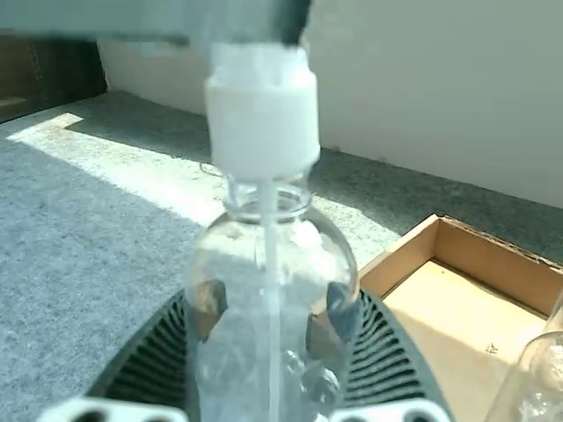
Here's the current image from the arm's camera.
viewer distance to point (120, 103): 0.659 m.
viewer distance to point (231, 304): 0.093 m.
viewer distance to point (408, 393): 0.080 m.
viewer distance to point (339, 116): 0.494 m.
